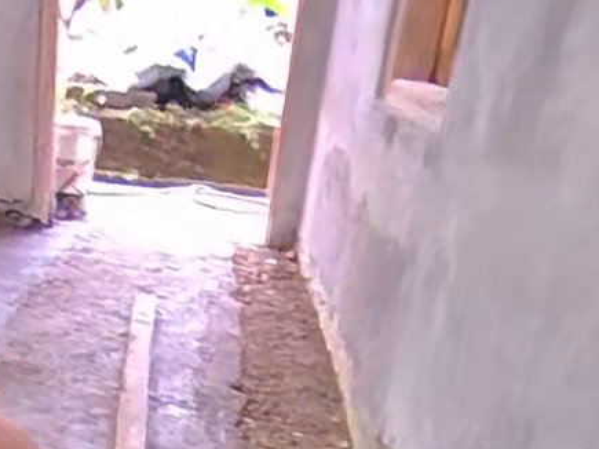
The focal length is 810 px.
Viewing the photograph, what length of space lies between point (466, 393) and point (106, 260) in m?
1.430

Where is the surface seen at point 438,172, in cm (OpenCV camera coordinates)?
(23.6, -8.5, 150.3)

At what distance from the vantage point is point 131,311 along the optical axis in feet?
6.706

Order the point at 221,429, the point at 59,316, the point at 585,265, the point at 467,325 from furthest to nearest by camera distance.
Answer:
the point at 59,316, the point at 221,429, the point at 467,325, the point at 585,265

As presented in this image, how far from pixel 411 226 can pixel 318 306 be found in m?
0.719

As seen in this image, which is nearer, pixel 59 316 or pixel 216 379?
pixel 216 379

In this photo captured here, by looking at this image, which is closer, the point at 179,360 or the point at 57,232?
the point at 179,360

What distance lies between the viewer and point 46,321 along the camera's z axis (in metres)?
2.074

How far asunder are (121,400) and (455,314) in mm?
671

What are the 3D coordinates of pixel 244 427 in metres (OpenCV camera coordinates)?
(-0.112, 0.421, 1.655)

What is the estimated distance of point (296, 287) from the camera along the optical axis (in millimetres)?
2565

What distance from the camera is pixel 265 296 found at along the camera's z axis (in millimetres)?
2502

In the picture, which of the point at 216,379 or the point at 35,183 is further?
the point at 35,183

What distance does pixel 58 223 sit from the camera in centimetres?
281.3

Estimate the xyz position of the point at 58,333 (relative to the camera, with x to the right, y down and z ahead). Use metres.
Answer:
(-0.618, 0.279, 2.013)

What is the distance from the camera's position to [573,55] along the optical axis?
96.5 centimetres

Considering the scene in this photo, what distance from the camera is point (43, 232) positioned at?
267.5cm

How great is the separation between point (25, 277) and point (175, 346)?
1.939 ft

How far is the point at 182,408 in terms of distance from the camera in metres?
1.674

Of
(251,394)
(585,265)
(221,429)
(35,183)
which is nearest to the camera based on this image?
(585,265)

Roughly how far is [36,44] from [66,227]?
636 millimetres

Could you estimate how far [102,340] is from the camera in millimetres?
1976

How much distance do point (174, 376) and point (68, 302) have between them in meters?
0.462
